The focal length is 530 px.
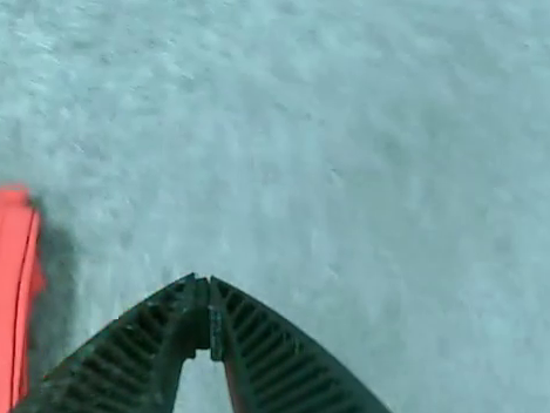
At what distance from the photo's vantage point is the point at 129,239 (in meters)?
0.260

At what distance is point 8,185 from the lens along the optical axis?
0.247 m

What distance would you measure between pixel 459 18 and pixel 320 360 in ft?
0.863

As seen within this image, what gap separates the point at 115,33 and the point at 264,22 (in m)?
0.076

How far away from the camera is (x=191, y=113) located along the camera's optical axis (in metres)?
0.269

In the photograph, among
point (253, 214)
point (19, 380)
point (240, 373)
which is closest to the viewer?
point (240, 373)

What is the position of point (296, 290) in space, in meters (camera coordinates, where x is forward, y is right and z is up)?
(0.279, 0.011, -0.044)

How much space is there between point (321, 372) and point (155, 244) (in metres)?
0.178

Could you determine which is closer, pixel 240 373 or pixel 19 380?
pixel 240 373

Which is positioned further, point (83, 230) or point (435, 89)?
point (435, 89)

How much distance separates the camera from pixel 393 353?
0.289 m

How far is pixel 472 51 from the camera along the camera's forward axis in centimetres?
30.9

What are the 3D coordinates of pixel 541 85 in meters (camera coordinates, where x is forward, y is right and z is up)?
(0.317, 0.152, 0.069)

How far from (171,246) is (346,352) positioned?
0.354ft

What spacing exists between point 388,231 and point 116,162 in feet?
0.483

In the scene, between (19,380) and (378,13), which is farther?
(378,13)

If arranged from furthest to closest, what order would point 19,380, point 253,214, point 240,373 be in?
1. point 253,214
2. point 19,380
3. point 240,373

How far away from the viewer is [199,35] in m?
0.272

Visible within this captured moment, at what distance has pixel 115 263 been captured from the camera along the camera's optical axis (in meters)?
0.258

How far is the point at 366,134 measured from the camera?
291 millimetres

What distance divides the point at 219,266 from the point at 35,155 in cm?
10.5

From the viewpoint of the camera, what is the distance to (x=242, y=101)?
0.904 ft

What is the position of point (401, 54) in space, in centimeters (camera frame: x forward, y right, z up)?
(29.8, 6.9, 8.3)
